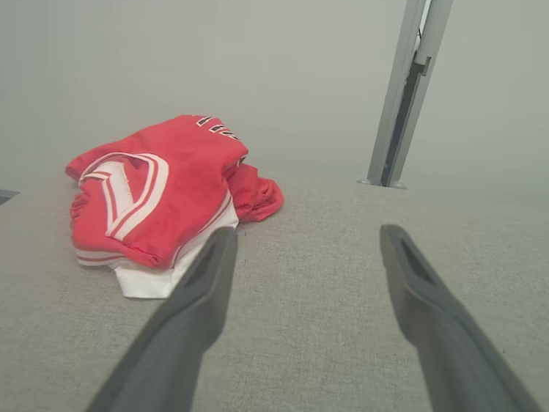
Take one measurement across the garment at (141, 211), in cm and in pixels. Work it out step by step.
True span ≈ 16.7 cm
Edges: (77, 260), (238, 137)
Span in pixels = √((238 - 77)² + (260 - 137)²) = 203 px
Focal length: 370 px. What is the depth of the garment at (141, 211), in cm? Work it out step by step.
Distance from the camera = focal length · true span / span in pixels = 370 · 16.7 / 203 = 30.4 cm
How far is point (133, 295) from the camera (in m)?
0.261
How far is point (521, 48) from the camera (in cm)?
64.4
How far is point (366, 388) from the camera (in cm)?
22.2
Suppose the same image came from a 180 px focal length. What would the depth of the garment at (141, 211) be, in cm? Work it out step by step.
Distance from the camera = focal length · true span / span in pixels = 180 · 16.7 / 203 = 14.8 cm
